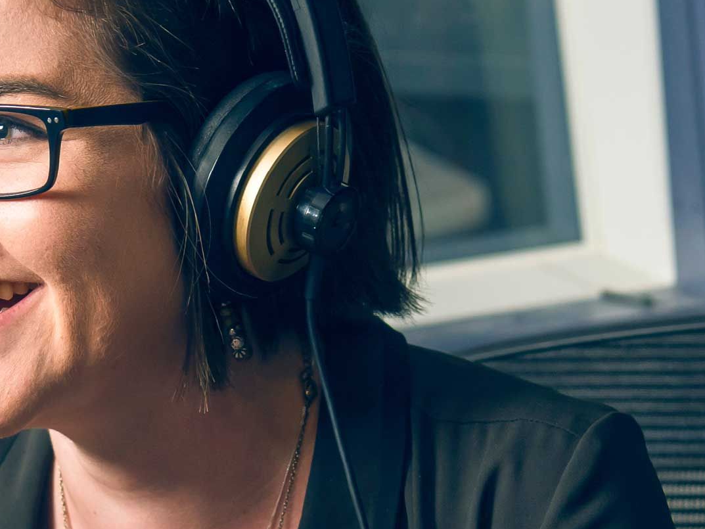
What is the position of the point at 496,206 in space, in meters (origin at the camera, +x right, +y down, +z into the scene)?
(0.18, -0.07, 1.88)

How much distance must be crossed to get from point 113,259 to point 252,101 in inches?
4.8

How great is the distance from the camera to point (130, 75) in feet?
2.83

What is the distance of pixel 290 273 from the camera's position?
889 mm

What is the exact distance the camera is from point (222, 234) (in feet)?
2.77

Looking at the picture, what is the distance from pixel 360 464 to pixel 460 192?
3.18 ft

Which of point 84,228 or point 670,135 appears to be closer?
point 84,228

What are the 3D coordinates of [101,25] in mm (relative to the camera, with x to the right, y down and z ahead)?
(-147, -140, 858)

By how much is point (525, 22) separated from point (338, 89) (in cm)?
105

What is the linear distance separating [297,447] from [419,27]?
1024mm

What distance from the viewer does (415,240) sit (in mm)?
1100

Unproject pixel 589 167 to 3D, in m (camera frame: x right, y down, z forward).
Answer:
(0.28, -0.11, 1.81)

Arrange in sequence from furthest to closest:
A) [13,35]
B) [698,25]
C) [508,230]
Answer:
[508,230] → [698,25] → [13,35]

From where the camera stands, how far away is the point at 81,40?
2.79 ft

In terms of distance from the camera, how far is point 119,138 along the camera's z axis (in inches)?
33.8

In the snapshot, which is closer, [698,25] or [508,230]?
[698,25]

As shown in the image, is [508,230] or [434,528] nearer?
[434,528]

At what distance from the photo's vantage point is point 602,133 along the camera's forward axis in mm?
1770

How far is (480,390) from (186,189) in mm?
243

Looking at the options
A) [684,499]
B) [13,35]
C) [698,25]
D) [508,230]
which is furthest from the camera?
[508,230]

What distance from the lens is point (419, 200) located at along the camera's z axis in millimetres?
1102

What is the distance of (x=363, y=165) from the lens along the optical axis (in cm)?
100

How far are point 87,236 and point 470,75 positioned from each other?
1.12 meters
